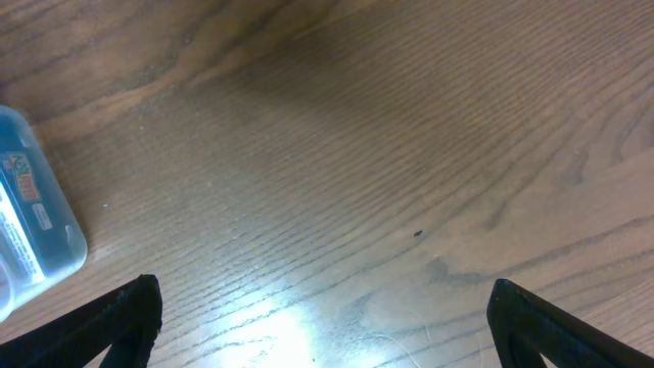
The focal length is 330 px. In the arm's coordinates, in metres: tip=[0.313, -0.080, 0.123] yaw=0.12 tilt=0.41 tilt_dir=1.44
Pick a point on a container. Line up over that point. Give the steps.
Container: pixel (42, 239)
Going straight down, the gripper lands at: (303, 227)
Gap right in the image ≈ -0.149 m
Gap up in the image ≈ -0.001 m
Image right, in the arm's axes = (cos(yaw), sin(yaw)) = (cos(0.12), sin(0.12)) = (0.993, 0.120)
Image up, in the arm's axes = (-sin(yaw), cos(yaw)) = (-0.120, 0.993)
Move = gap right · image right + gap up · image up = -0.149 · (0.993, 0.120) + (-0.001) · (-0.120, 0.993) = (-0.148, -0.019) m
Goal = tip + move = (0.313, -0.080) + (-0.148, -0.019) = (0.165, -0.099) m
Length of the move = √((-0.148)² + (-0.019)²) = 0.149 m
Lined up before the move (within 0.02 m)? 0.149 ≥ 0.02, so no
